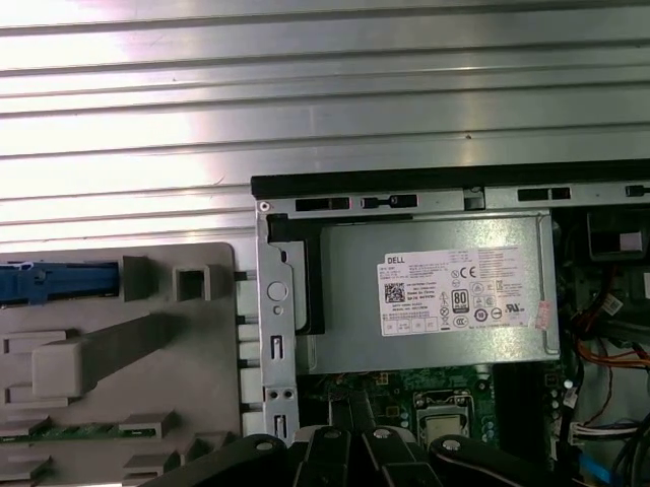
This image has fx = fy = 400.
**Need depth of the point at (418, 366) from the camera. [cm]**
around 20.7 centimetres

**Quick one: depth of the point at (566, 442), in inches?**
around 12.6 inches

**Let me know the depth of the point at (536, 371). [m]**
around 0.341 metres

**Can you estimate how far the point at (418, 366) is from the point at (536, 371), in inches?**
around 7.6 inches

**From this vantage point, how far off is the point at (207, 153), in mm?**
around 368 millimetres

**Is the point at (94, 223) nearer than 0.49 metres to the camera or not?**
yes

